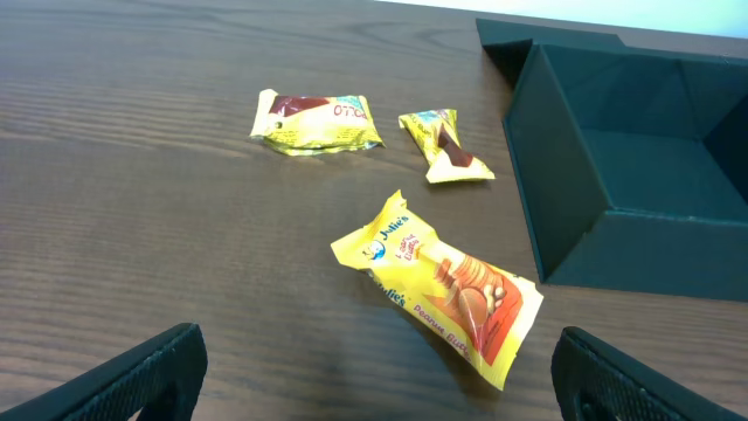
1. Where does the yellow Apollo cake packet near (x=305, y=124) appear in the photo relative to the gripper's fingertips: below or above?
above
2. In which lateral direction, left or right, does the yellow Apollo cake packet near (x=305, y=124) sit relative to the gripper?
left
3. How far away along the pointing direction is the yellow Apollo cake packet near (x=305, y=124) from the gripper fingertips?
about 22.7 cm
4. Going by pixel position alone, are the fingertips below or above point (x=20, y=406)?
above
